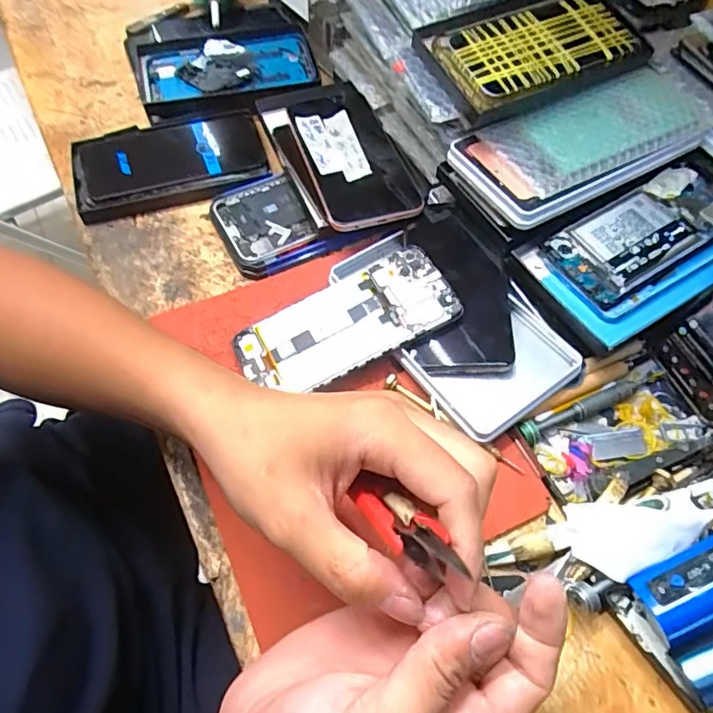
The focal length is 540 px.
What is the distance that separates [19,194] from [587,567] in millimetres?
1112

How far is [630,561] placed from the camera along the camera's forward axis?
1.025 ft

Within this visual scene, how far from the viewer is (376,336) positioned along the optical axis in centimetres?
38.7

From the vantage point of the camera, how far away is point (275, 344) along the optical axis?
39.3cm

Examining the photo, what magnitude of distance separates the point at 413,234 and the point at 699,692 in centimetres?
35.5

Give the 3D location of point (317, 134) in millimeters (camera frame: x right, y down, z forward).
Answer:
(-35, -199, 482)

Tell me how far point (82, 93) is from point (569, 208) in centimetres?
48.4

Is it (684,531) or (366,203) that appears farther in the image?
(366,203)

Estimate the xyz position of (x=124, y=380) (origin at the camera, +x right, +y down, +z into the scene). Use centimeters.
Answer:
(-12.0, 1.3, 28.0)

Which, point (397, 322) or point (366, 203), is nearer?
point (397, 322)

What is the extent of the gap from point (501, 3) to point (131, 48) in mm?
390

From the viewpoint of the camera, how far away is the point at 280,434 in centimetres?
23.2

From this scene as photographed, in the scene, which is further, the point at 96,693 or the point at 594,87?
the point at 594,87

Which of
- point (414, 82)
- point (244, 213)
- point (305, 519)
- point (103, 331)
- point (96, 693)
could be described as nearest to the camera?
point (305, 519)

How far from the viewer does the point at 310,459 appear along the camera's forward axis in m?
0.22

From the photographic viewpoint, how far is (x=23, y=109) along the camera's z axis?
90.7cm

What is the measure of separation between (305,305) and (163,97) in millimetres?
287

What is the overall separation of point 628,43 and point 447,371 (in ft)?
0.99

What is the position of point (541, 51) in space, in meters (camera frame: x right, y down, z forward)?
(0.145, -0.238, 0.421)

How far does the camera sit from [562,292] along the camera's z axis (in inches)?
15.63

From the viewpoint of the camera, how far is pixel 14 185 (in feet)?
3.26

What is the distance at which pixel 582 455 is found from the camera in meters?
0.37

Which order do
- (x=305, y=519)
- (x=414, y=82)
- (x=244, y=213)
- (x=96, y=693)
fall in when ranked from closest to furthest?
(x=305, y=519), (x=96, y=693), (x=414, y=82), (x=244, y=213)
